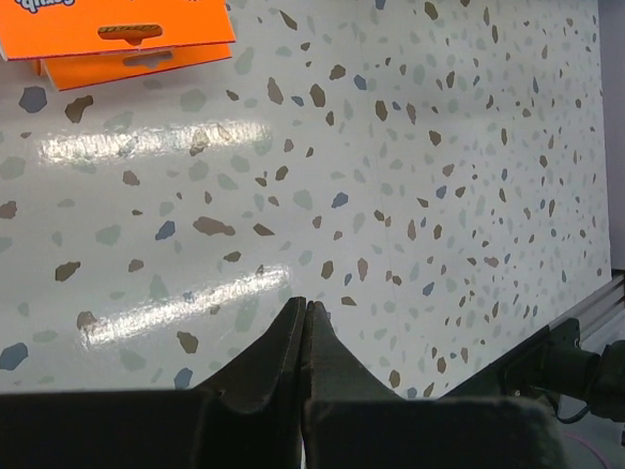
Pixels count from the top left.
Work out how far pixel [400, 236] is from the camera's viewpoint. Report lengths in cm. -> 40.4
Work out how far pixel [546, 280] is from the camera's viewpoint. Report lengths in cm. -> 56.6
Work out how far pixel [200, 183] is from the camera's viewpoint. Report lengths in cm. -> 29.4
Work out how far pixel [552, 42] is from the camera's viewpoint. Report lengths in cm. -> 55.4
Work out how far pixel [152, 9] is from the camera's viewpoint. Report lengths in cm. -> 19.2
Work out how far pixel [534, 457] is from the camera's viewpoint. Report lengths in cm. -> 3.0
